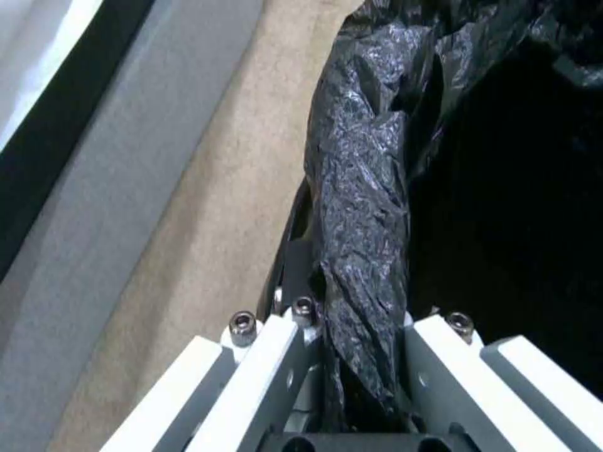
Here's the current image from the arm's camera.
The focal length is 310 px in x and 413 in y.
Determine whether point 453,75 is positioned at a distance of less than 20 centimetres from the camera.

yes

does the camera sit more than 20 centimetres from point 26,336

yes

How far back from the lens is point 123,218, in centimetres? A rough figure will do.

42 centimetres

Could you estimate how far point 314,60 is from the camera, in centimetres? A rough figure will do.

60 centimetres

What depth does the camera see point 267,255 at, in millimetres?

459 millimetres

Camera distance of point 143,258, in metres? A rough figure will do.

0.48 metres

